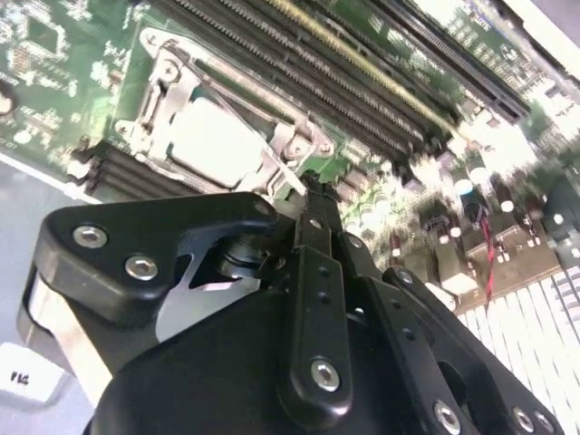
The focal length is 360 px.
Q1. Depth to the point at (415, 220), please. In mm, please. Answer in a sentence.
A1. From the viewpoint of this photo, the point at (415, 220) is 208 mm away.

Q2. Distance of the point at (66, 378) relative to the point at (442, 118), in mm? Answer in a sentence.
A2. The point at (66, 378) lies at a distance from the point at (442, 118) of about 216 mm.

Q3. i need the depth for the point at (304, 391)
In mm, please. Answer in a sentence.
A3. Along the camera's viewing axis, the point at (304, 391) is 57 mm out.

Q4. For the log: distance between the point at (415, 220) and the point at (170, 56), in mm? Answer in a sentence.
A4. distance from the point at (415, 220) to the point at (170, 56) is roughly 153 mm

